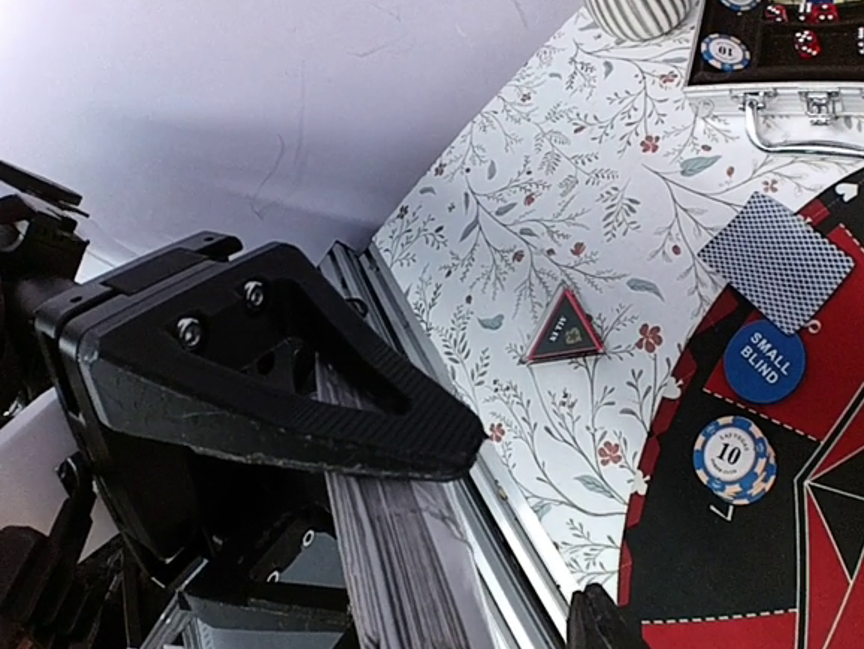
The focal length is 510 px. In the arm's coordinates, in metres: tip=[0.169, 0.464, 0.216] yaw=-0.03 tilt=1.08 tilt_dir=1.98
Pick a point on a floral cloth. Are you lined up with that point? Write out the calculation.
Floral cloth: at (589, 181)
Where the gripper would land, going straight down: (723, 578)
Error right in the picture ~ -0.041 m
Error up in the picture ~ 0.303 m
Picture right, in the arm's axes = (cos(yaw), sin(yaw)) = (cos(-0.03), sin(-0.03)) = (1.000, -0.030)
Picture up, in the arm's axes = (-sin(yaw), cos(yaw)) = (0.030, 1.000)
Move = error right * picture right + error up * picture up = -0.041 * (1.000, -0.030) + 0.303 * (0.030, 1.000) = (-0.032, 0.304) m
New position = tip + move = (0.169, 0.464) + (-0.032, 0.304) = (0.137, 0.768) m
Length of the move = sqrt((-0.032)**2 + 0.304**2) = 0.306 m
Lined up (within 0.02 m)? 0.306 >= 0.02, so no
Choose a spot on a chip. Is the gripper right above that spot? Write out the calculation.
Chip: at (736, 462)
Where the gripper would land, going straight down: (723, 578)
Error right in the picture ~ 0.019 m
Error up in the picture ~ 0.058 m
Picture right, in the arm's axes = (cos(yaw), sin(yaw)) = (cos(-0.03), sin(-0.03)) = (1.000, -0.030)
Picture up, in the arm's axes = (-sin(yaw), cos(yaw)) = (0.030, 1.000)
Move = error right * picture right + error up * picture up = 0.019 * (1.000, -0.030) + 0.058 * (0.030, 1.000) = (0.021, 0.057) m
New position = tip + move = (0.169, 0.464) + (0.021, 0.057) = (0.190, 0.521) m
Length of the move = sqrt(0.021**2 + 0.057**2) = 0.061 m
Lined up (within 0.02 m)? 0.061 >= 0.02, so no
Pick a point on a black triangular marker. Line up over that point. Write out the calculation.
Black triangular marker: at (565, 335)
Where the gripper would land, going straight down: (723, 578)
Error right in the picture ~ -0.080 m
Error up in the picture ~ 0.173 m
Picture right, in the arm's axes = (cos(yaw), sin(yaw)) = (cos(-0.03), sin(-0.03)) = (1.000, -0.030)
Picture up, in the arm's axes = (-sin(yaw), cos(yaw)) = (0.030, 1.000)
Move = error right * picture right + error up * picture up = -0.080 * (1.000, -0.030) + 0.173 * (0.030, 1.000) = (-0.075, 0.175) m
New position = tip + move = (0.169, 0.464) + (-0.075, 0.175) = (0.094, 0.639) m
Length of the move = sqrt((-0.075)**2 + 0.175**2) = 0.190 m
Lined up already (within 0.02 m)? 0.190 >= 0.02, so no
